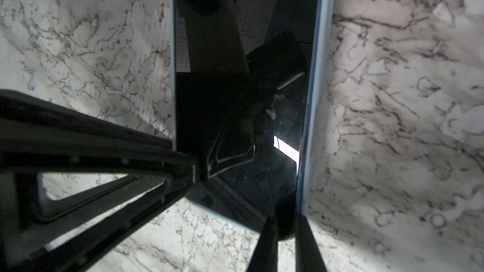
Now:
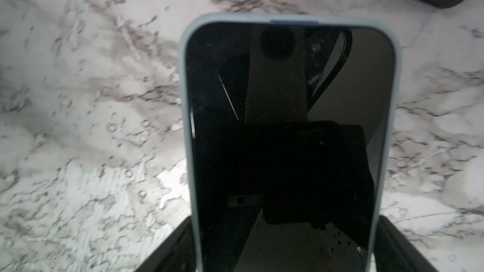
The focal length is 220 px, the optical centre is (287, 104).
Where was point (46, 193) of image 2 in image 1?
[118, 41]
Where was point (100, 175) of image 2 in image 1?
[160, 19]
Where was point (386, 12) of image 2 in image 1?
out of view
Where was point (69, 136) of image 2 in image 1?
out of view
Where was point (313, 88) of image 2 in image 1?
moved
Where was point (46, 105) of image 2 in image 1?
out of view
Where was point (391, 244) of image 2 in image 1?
on the gripper
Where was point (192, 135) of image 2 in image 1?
moved
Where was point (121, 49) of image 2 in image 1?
out of view
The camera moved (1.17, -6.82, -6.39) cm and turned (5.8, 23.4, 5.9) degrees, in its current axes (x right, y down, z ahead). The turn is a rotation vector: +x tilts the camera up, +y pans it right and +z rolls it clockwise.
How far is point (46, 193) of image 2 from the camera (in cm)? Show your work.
Same point in image 1: (118, 41)
Lens distortion: small
With the camera's turn undone = (118, 41) rotated by (-5.8, -23.4, -5.9) degrees = (-108, 68)
Disparity in x = -108 - 46 = -154 px
Pixels from centre = -108 - 287 = -395 px
Depth = (focal length · move right - pixels from centre · move ahead) / disparity = (220 · 1.17 - (-395) · (-6.39)) / (-154) = (257.4 - 2524.05) / (-154) = -2266.65 / (-154) = 14.7 cm
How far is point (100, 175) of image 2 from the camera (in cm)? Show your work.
Same point in image 1: (160, 19)
Lens distortion: small, but non-square pixels can throw off triangulation
Depth ≈ 14.8 cm
